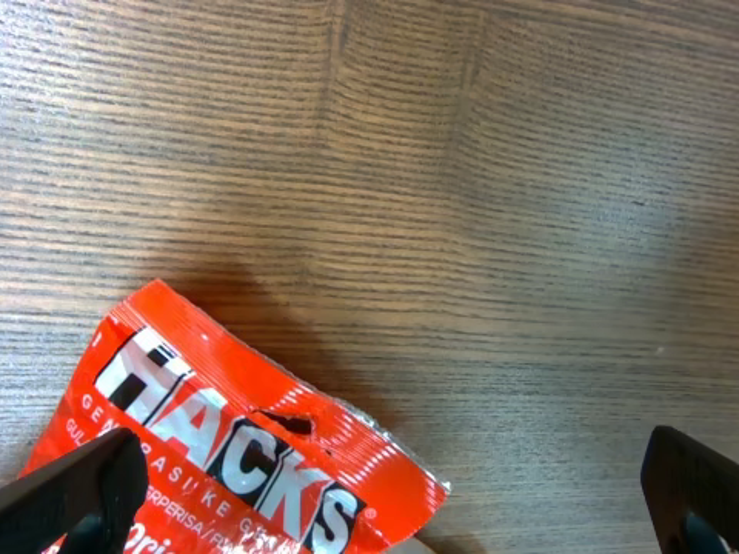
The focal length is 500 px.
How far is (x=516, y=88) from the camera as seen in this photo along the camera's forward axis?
0.450ft

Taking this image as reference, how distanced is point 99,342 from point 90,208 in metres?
0.035

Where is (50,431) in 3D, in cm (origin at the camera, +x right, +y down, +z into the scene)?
(-7.8, 3.8, 12.5)

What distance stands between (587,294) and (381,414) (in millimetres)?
81

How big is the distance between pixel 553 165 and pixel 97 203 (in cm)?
12.7

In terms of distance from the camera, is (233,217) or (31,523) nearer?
(31,523)

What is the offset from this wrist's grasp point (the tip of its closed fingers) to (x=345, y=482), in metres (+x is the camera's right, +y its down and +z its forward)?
(-0.011, 0.028, 0.056)

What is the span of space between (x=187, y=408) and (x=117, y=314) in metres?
0.028

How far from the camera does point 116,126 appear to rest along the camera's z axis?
12.6 centimetres

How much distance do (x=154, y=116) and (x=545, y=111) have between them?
4.14 inches

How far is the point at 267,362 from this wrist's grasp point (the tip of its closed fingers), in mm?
41

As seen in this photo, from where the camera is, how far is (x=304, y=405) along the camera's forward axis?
135 mm

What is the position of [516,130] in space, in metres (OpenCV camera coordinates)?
(0.042, -0.042, 0.142)

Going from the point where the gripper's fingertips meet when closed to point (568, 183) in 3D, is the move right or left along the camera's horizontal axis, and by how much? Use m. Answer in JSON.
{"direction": "right", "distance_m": 0.057}

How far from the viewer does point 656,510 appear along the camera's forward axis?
0.289 feet

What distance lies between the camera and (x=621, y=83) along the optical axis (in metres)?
0.141

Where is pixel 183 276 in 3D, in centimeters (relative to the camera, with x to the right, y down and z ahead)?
(-5.1, 0.0, 14.1)

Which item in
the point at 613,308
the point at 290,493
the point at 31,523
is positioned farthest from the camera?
the point at 613,308

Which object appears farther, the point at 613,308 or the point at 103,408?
the point at 613,308

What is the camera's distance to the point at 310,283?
0.148 m

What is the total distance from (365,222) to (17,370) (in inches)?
4.17

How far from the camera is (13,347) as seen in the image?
0.462 feet

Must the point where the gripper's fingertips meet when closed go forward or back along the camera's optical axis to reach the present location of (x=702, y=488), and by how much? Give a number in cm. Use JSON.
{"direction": "back", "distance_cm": 2.1}

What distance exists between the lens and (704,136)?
0.152 metres

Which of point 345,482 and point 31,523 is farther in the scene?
point 345,482

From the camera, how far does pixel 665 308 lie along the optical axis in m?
0.173

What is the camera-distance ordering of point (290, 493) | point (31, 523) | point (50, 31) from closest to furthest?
1. point (31, 523)
2. point (50, 31)
3. point (290, 493)
